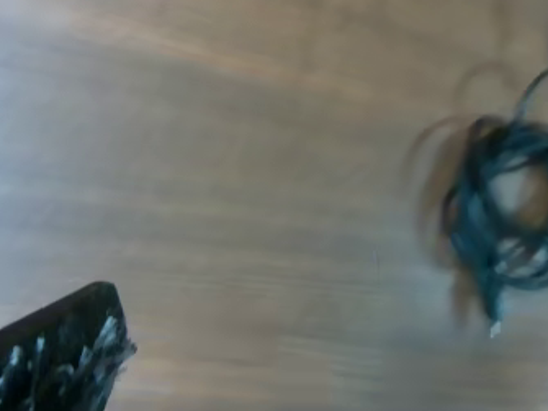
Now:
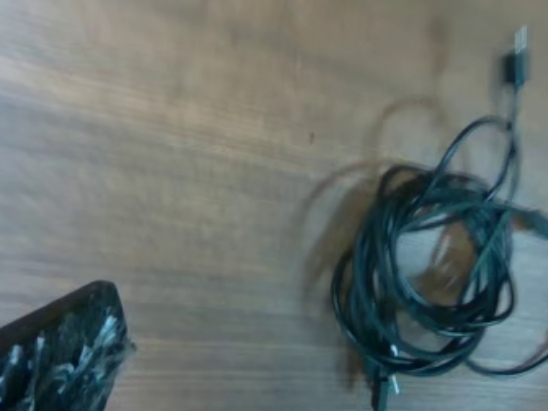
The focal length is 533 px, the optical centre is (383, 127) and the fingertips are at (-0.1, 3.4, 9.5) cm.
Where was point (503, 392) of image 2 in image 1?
out of view
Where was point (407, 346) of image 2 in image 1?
[509, 267]
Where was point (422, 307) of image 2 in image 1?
[519, 235]
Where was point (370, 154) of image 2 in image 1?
[458, 110]
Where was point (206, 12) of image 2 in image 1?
[322, 2]
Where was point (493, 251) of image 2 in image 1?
out of view
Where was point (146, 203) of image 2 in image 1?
[287, 150]
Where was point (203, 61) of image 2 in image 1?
[323, 38]
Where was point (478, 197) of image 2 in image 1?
out of view
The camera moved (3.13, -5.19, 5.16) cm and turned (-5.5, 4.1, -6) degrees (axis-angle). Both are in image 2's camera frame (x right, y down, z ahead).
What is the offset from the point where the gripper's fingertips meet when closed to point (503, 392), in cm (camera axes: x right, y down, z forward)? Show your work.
In image 1: out of view, so can't triangulate
Depth ~ 31.7 cm
Right of the camera ~ 7.2 cm
Down from the camera ~ 15.9 cm
Offset = (right, down, depth) - fingertips = (7.2, 15.9, 31.7) - (-0.1, 3.4, 9.5) = (7.3, 12.5, 22.2) cm
Would closing now pinch that exact spot? no
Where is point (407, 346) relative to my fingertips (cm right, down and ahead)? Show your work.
In image 1: (509, 267)
Lens distortion: small
With the camera's turn undone = (509, 267) rotated by (5.5, -4.1, 6) degrees = (455, 222)
Shift in y = 222 - 346 = -124 px
Pixels from centre = 222 - 127 = 95 px
Depth = (focal length * move down - pixels from centre * move ahead) / shift = (533 * (-5.19) - 95 * 5.16) / (-124) = (-2766.27 - 490.2) / (-124) = -3256.47 / (-124) = 26.3 cm
Right of the camera = (x - centre x) * depth / focal length = (407 - 383) * 26.3 / 533 = 1.2 cm
Down from the camera = (y - centre y) * depth / focal length = (346 - 127) * 26.3 / 533 = 10.8 cm
Offset = (right, down, depth) - fingertips = (1.2, 10.8, 26.3) - (-0.1, 3.4, 9.5) = (1.3, 7.4, 16.8) cm
Would closing now pinch that exact spot? no
